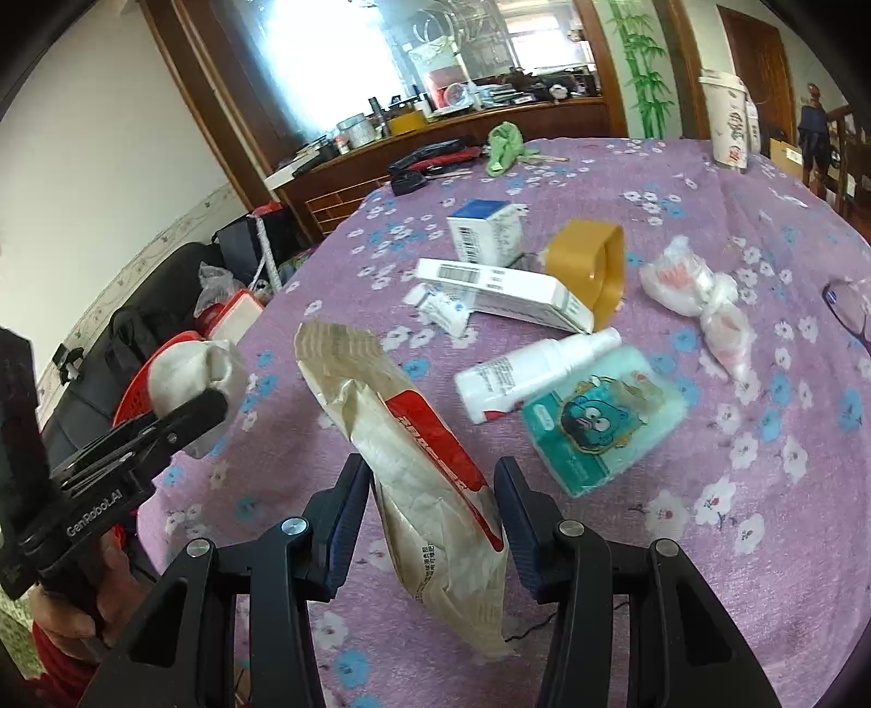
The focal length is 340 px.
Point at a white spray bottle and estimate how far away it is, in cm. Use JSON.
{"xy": [522, 375], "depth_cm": 16.8}
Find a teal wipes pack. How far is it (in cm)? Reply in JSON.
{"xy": [605, 419], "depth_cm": 14.2}
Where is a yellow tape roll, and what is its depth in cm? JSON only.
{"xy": [593, 261], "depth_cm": 15.7}
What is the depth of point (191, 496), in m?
0.229
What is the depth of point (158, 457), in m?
0.111
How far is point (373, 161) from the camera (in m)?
0.860
